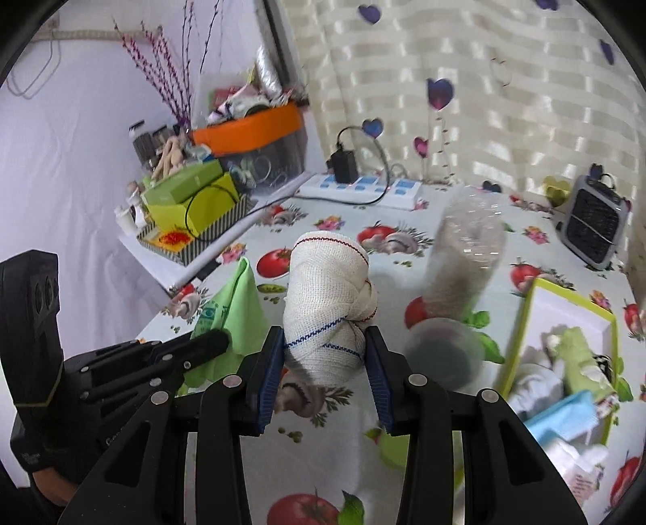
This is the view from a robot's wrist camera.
<question>Give the depth of the spot at 427,257 relative to the camera.
[a] 12.7 cm
[b] 33.0 cm
[c] 20.4 cm</question>
<answer>[b] 33.0 cm</answer>
<question>What's the depth to the spot at 284,282?
[a] 35.3 cm
[b] 77.0 cm
[c] 167.9 cm</question>
<answer>[a] 35.3 cm</answer>
<question>The spot at 237,352 is how far from the camera?
[a] 16.3 cm
[b] 8.1 cm</question>
<answer>[a] 16.3 cm</answer>
<question>What depth would a depth sensor at the camera report for the spot at 196,286?
[a] 72.6 cm
[b] 39.6 cm</question>
<answer>[b] 39.6 cm</answer>
